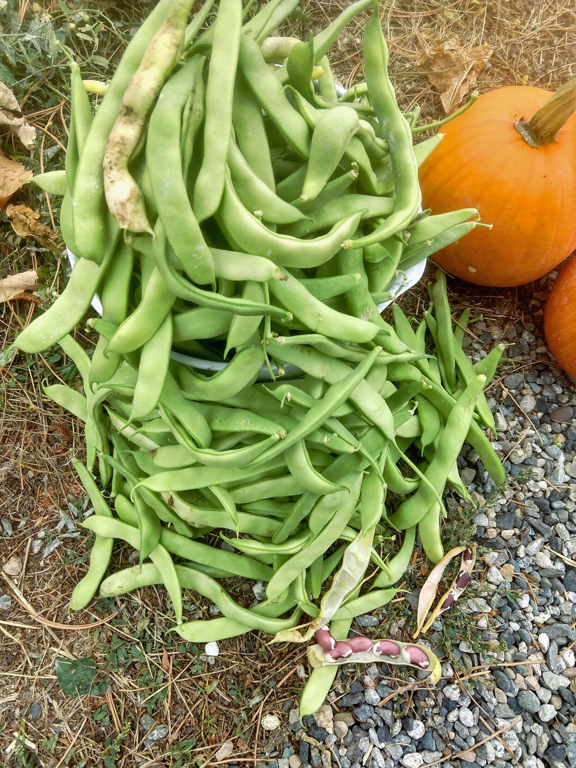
From where this photo was taken, how far away is the brown fallen leaf at pixel 453,69 (millimetres)? Use a full sentence. The camera's distance to the brown fallen leaf at pixel 453,69 comes out to 787 mm.
Depth to pixel 511,521, please. [millimetres] Use a full sentence. Pixel 511,521 appears at a camera distance of 730 mm.
Given 900 mm, is the dried bean pod at pixel 371,656 nearer the camera than that? Yes
How far away from the viewer does pixel 196,259 sit (millimetres)? Use a full sentence. Pixel 196,259 has a depth from the camera of 514 mm.
Distance from camera: which is greater, pixel 28,476 or pixel 246,413? Use a full sentence. Comparing pixel 28,476 with pixel 246,413, the object at greater depth is pixel 28,476.
